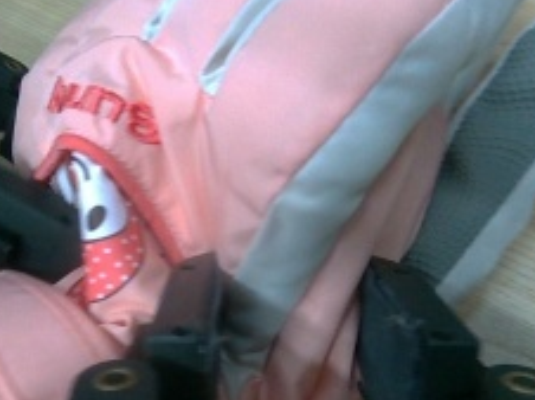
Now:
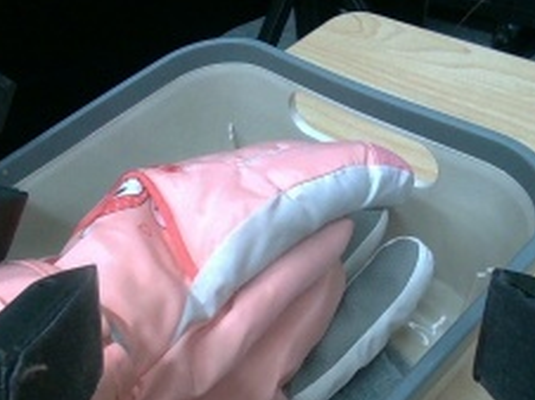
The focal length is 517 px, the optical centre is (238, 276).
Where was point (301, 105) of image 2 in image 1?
out of view
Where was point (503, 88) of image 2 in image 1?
out of view
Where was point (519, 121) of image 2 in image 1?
out of view
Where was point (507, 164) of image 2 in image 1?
out of view
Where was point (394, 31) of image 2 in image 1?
out of view
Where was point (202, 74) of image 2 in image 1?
out of view
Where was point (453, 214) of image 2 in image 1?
out of view
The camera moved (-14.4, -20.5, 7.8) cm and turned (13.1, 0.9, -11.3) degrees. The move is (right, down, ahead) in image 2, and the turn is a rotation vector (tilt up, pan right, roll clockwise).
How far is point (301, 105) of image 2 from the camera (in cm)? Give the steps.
Same point in image 1: out of view, so can't triangulate
Estimated depth ≈ 25.1 cm
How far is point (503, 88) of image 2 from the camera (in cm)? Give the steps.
Same point in image 1: out of view, so can't triangulate
Estimated depth ≈ 33.3 cm
